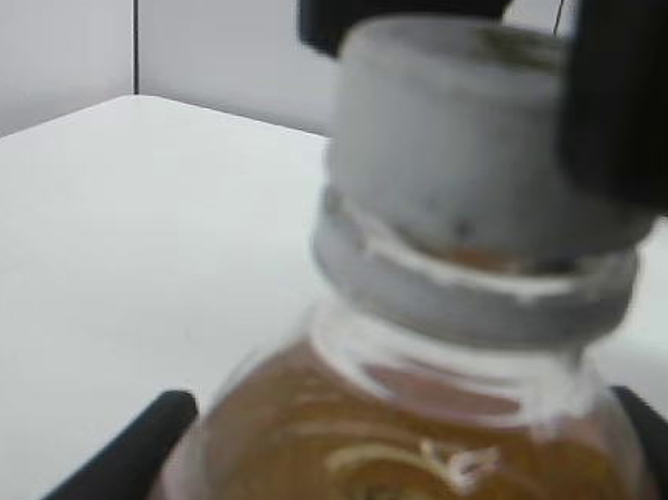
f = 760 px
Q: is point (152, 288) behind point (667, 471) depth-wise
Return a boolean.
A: True
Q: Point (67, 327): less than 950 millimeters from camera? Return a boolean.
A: True
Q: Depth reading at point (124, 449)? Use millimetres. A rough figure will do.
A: 101 millimeters.
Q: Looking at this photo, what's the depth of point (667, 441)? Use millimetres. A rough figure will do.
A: 98 millimeters.
